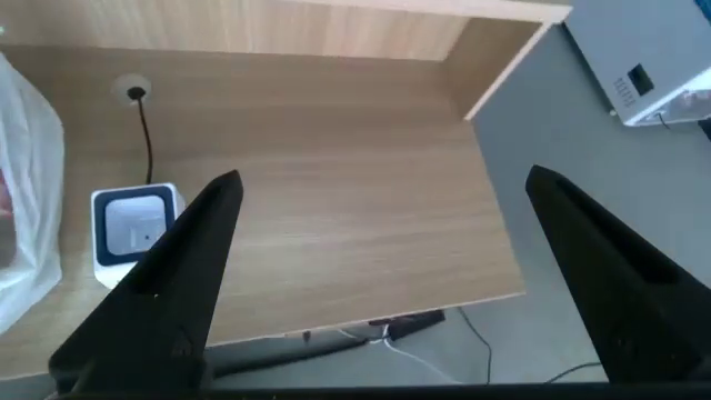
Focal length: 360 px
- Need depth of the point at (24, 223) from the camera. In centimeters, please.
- Estimated at 40.7 centimeters.
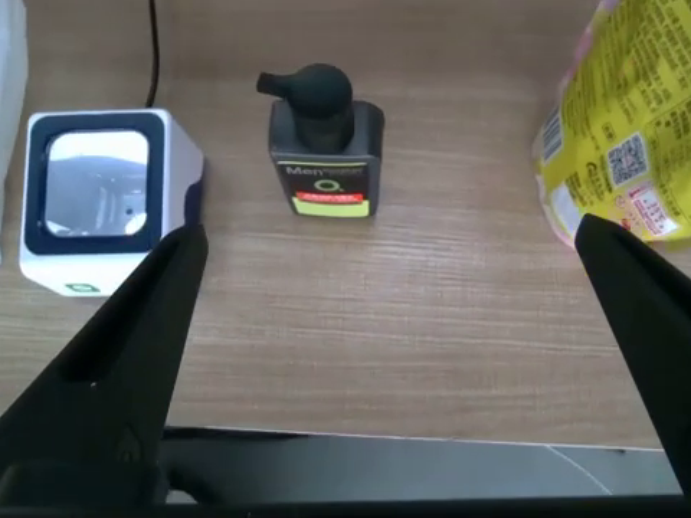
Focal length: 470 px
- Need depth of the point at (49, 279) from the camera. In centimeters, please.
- Estimated at 30.4 centimeters.
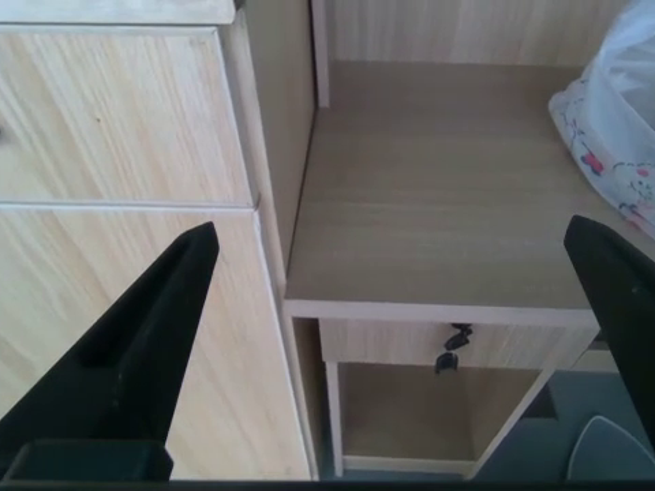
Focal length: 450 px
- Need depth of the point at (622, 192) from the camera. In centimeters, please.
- Estimated at 46.5 centimeters.
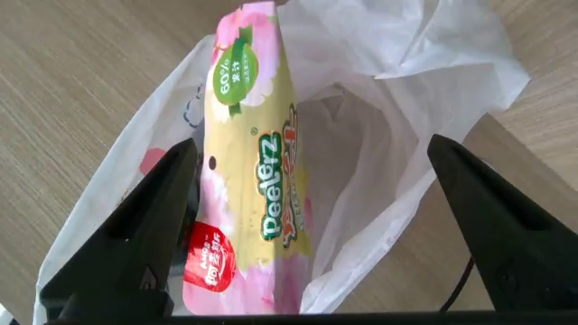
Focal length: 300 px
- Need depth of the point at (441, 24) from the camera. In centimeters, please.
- Estimated at 14.7 centimeters.
